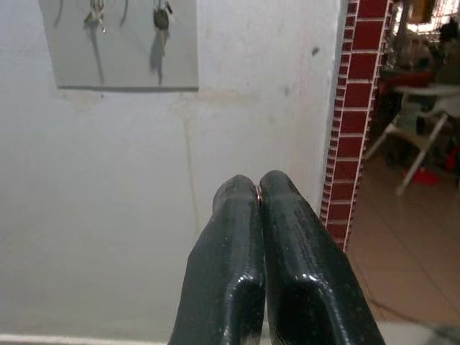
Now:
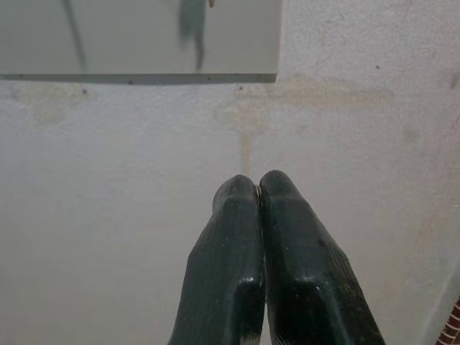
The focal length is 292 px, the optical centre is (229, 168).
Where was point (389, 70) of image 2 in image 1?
[254, 85]
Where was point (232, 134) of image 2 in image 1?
[178, 119]
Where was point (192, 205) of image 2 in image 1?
[159, 162]
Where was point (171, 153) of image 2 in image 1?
[146, 129]
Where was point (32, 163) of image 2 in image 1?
[70, 135]
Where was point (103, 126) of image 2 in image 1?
[110, 114]
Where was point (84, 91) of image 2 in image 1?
[102, 96]
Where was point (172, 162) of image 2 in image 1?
[147, 135]
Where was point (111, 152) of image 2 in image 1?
[114, 129]
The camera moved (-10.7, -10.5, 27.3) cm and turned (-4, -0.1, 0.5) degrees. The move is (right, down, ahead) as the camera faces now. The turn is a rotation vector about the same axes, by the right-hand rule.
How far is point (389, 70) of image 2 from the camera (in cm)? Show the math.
Match in image 1: (254, 85)
Lens distortion: small
With the camera's turn undone = (254, 85) rotated by (4, 0.1, -0.5) degrees = (254, 62)
Shift in x = 254 - 389 = -135 px
Pixels from centre = 254 - 229 = 25 px
Depth = (focal length · move right - pixels from centre · move ahead) / shift = (292 · (-10.7) - 25 · 27.3) / (-135) = (-3124.4 - 682.5) / (-135) = -3806.9 / (-135) = 28.2 cm
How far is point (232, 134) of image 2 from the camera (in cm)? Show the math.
Match in image 1: (178, 119)
Lens distortion: small
With the camera's turn undone = (178, 119) rotated by (4, 0.1, -0.5) degrees = (177, 98)
Shift in x = 177 - 232 = -55 px
Pixels from centre = 177 - 229 = -52 px
Depth = (focal length · move right - pixels from centre · move ahead) / shift = (292 · (-10.7) - (-52) · 27.3) / (-55) = (-3124.4 - (-1419.6)) / (-55) = -1704.8 / (-55) = 31.0 cm
